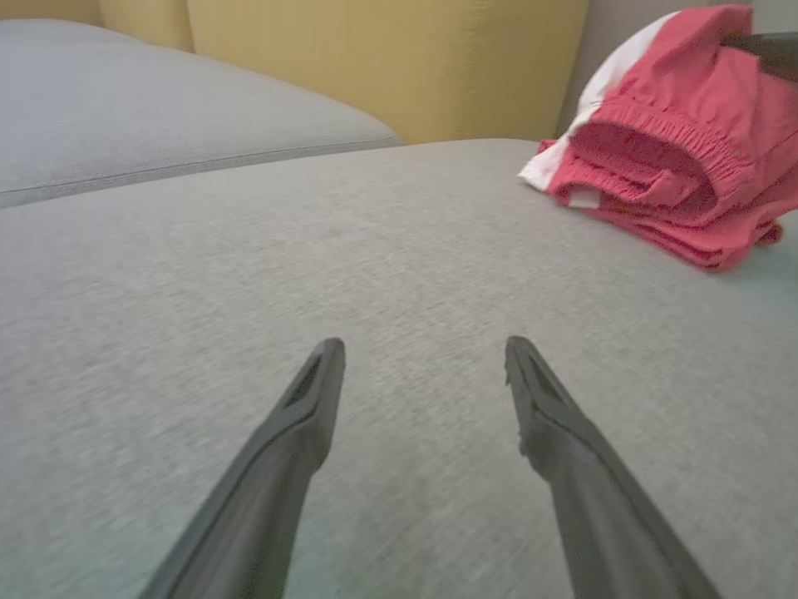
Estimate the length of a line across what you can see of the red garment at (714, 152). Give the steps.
Actual size ≈ 15.6 cm
Edge pixels: (600, 66), (791, 210)
Size in the image = √((791 − 600)² + (210 − 66)²) = 239 px
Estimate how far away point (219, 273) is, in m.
0.170
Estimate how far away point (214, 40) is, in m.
1.111
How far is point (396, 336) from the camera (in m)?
0.153
